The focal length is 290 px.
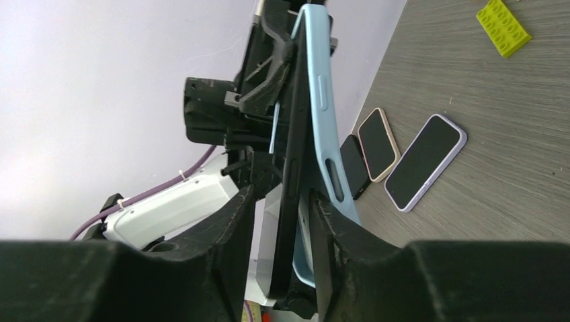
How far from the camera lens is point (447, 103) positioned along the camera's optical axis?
43.8cm

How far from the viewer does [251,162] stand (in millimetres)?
331

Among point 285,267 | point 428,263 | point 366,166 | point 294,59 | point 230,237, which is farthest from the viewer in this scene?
point 366,166

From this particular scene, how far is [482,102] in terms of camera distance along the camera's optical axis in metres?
0.382

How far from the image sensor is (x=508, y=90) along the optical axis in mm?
353

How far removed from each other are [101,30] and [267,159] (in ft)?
1.648

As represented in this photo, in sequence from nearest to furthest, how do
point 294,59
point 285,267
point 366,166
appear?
1. point 285,267
2. point 294,59
3. point 366,166

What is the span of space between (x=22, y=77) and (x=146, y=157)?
0.901ft

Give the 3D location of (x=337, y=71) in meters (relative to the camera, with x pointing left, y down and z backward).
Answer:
(-0.126, -0.225, -0.718)

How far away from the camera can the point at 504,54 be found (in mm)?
359

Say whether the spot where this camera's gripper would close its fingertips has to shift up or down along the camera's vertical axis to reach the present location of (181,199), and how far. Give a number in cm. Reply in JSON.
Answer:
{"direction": "down", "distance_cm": 2.9}

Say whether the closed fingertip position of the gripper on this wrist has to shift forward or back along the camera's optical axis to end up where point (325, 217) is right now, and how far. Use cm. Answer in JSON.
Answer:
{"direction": "back", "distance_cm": 4.8}

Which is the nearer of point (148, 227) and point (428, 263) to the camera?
point (428, 263)

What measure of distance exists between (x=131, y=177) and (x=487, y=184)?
70.5 cm

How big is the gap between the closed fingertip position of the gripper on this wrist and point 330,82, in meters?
0.061

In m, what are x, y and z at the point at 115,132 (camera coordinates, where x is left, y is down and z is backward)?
(0.385, -0.067, -0.651)

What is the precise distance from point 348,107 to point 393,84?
0.614ft

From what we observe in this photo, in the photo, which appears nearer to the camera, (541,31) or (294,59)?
(294,59)

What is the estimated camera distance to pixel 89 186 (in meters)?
0.679

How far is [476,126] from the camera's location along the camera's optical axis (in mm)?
381

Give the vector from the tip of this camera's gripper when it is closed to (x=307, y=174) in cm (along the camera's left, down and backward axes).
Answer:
(-1.3, -1.1, 1.0)

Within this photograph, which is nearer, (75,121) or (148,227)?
(148,227)

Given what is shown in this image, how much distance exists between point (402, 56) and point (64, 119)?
71.8 cm

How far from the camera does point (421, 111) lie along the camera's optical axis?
0.485 m

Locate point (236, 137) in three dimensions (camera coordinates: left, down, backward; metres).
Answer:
(0.056, -0.027, -0.327)

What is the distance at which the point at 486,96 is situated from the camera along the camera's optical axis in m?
0.377

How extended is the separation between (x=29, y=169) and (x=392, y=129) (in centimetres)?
77.8
